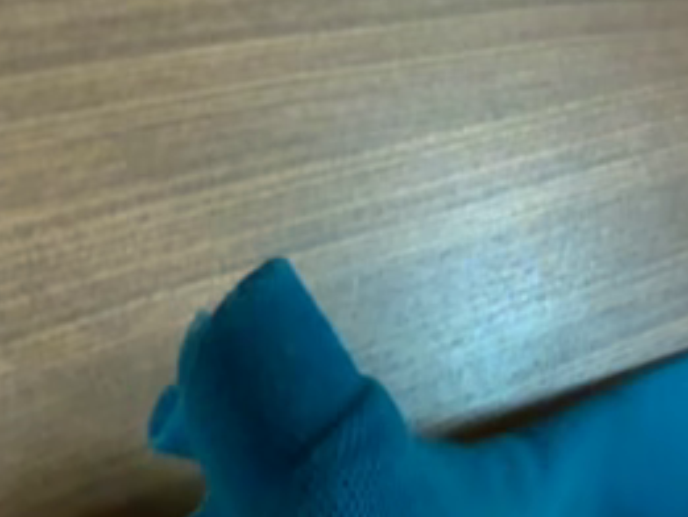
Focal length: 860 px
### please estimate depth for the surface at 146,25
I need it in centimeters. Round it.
About 25 cm

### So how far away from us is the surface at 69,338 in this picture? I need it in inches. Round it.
About 9 in

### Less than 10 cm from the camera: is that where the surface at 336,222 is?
No

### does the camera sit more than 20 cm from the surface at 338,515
No

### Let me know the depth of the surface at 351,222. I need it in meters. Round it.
About 0.28 m

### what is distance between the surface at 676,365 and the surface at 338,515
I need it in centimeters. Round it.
About 25 cm

